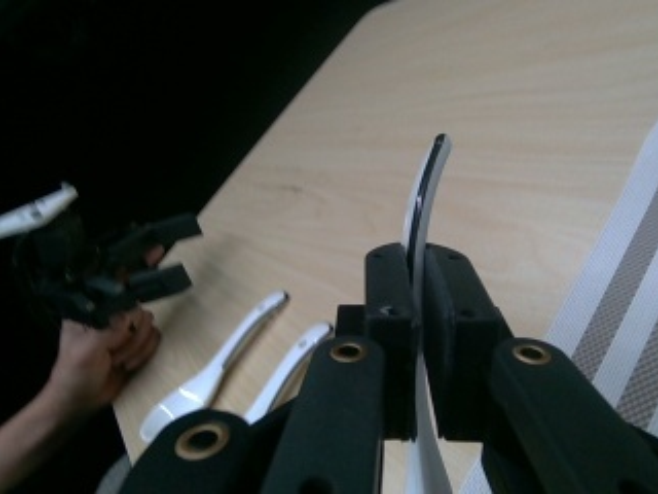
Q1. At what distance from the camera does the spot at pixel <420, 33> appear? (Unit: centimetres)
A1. 48.8 cm

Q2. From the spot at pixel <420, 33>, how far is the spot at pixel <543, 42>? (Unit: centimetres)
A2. 19.6 cm

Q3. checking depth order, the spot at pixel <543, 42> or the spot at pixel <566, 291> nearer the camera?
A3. the spot at pixel <566, 291>

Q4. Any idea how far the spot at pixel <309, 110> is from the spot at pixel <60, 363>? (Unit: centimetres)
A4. 38.7 cm

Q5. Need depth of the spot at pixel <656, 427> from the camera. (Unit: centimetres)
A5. 14.1 cm

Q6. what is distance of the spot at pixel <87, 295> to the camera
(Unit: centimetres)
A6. 35.6 cm

